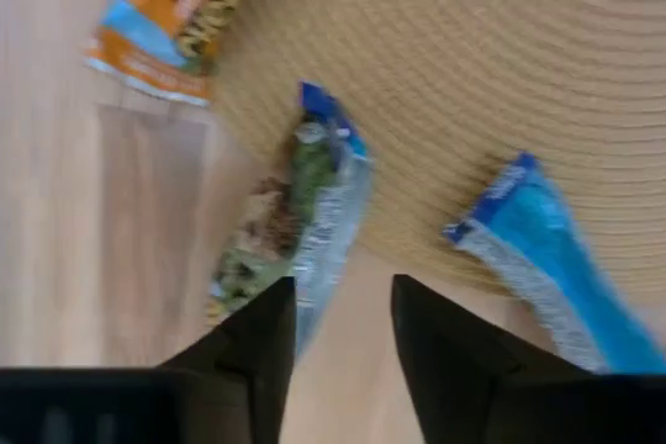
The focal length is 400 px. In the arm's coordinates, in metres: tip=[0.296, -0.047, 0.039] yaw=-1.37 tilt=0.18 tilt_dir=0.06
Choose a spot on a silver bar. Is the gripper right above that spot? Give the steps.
Silver bar: pixel (306, 211)
Spot straight below the gripper: (333, 254)
Offset right in the image ≈ -0.010 m
Offset up in the image ≈ 0.019 m
Image right, in the arm's axes = (cos(yaw), sin(yaw)) = (cos(-1.37), sin(-1.37)) = (0.199, -0.980)
Image up, in the arm's axes = (-sin(yaw), cos(yaw)) = (0.980, 0.199)
Move = offset right × image right + offset up × image up = -0.010 × (0.199, -0.980) + 0.019 × (0.980, 0.199) = (0.017, 0.014) m
Target = tip + move = (0.296, -0.047) + (0.017, 0.014) = (0.313, -0.033) m
Length of the move = √(0.017² + 0.014²) = 0.022 m
Lined up (within 0.02 m)? 0.022 ≥ 0.02, so no
